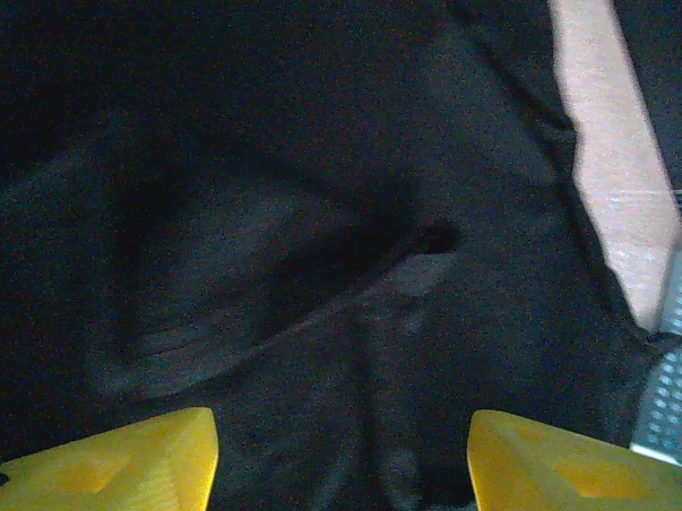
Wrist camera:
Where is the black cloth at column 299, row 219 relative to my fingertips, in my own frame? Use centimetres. To get to the black cloth: 1.7 cm left, 1.4 cm up and 9.0 cm forward.
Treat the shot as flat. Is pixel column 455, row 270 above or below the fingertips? In the shot, pixel column 455, row 270 is above the fingertips.
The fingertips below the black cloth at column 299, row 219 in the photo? Yes.
